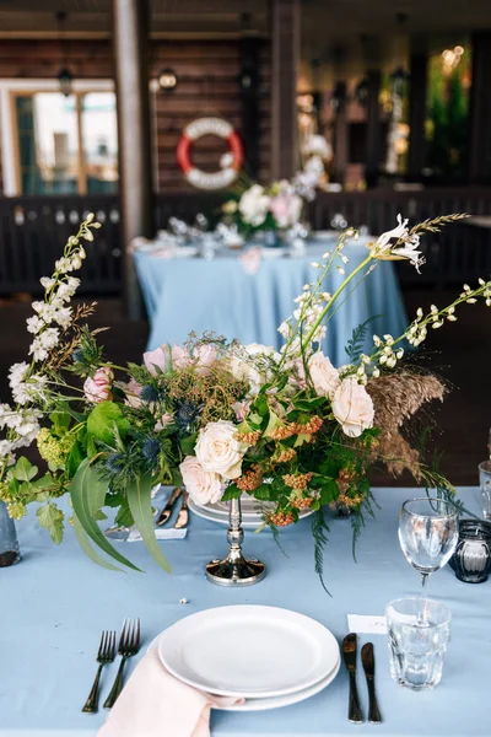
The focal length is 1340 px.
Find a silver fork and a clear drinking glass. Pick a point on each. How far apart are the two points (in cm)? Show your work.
Silver fork: at (125, 652), depth ≈ 200.7 cm
Clear drinking glass: at (417, 641), depth ≈ 190.5 cm
Offset across the image ≈ 42.8 cm
Depth offset = 200.7 − 190.5 = 10.2 cm
Straight-line distance = √(offset across the image² + depth offset²) = √(42.8² + 10.2²) = 44.0 cm
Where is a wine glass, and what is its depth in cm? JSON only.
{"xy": [429, 533], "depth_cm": 207.5}
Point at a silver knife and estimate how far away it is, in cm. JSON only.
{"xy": [351, 671], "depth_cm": 194.1}
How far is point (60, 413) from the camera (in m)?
2.233
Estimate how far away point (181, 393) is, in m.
2.115
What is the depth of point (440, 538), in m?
2.077
